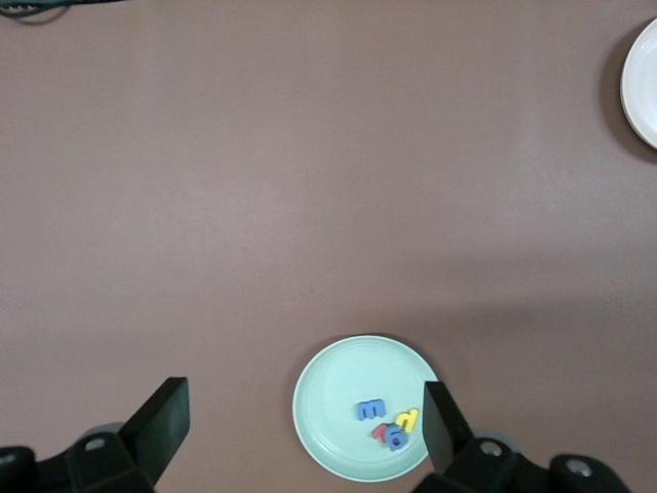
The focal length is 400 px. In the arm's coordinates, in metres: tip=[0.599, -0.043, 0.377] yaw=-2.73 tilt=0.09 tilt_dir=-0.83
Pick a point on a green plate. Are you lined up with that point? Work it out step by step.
Green plate: at (361, 369)
Going straight down, the gripper lands at: (333, 296)
Gap right in the image ≈ 0.037 m
Gap up in the image ≈ -0.101 m
Image right, in the arm's axes = (cos(yaw), sin(yaw)) = (cos(-2.73), sin(-2.73)) = (-0.916, -0.400)
Image up, in the arm's axes = (-sin(yaw), cos(yaw)) = (0.400, -0.916)
Move = gap right * image right + gap up * image up = 0.037 * (-0.916, -0.400) + (-0.101) * (0.400, -0.916) = (-0.074, 0.078) m
Target = tip + move = (0.599, -0.043) + (-0.074, 0.078) = (0.525, 0.035) m
Length of the move = sqrt((-0.074)^2 + 0.078^2) = 0.108 m
Lined up (within 0.02 m)? 0.108 >= 0.02, so no
